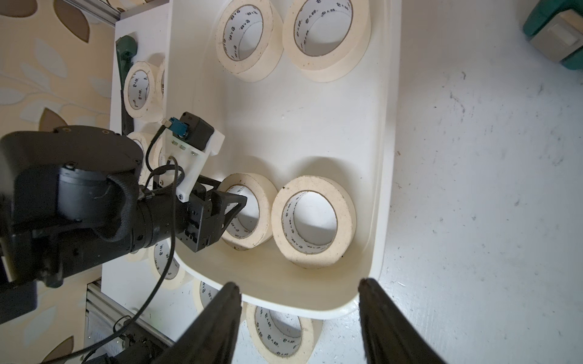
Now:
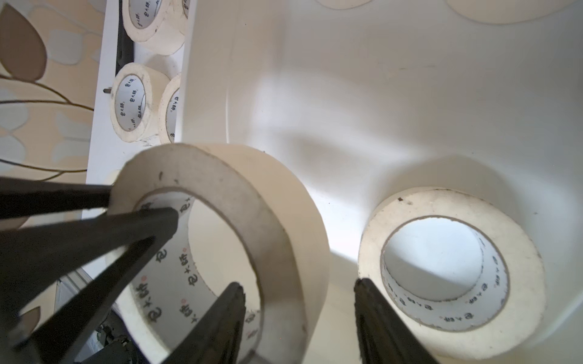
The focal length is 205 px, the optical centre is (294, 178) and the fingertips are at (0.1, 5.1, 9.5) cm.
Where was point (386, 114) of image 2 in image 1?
[284, 136]
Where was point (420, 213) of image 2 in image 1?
[293, 192]
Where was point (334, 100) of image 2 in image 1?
[258, 133]
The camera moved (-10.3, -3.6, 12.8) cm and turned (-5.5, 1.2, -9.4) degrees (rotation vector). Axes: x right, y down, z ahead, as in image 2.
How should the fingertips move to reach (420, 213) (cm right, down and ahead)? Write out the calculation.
Match in image 1: (293, 192)
Lens distortion: small
Corrected for the turn = (293, 192) rotated by (5.5, -1.2, 9.4) degrees = (288, 172)
Disparity in x = 288 − 420 = -132 px
Pixels from centre = 288 − 294 = -6 px
Depth = (focal length × move right − pixels from centre × move ahead) ÷ disparity = (205 × (-10.3) − (-6) × 12.8) ÷ (-132) = (-2111.5 − (-76.8)) ÷ (-132) = -2034.7 ÷ (-132) = 15.4 cm
Right of the camera ≈ 9.4 cm
Down from the camera ≈ 2.4 cm
Offset = (right, down, depth) − fingertips = (9.4, 2.4, 15.4) − (0.1, 5.1, 9.5) = (9.3, -2.7, 5.9) cm
Would the fingertips close on that exact spot? no
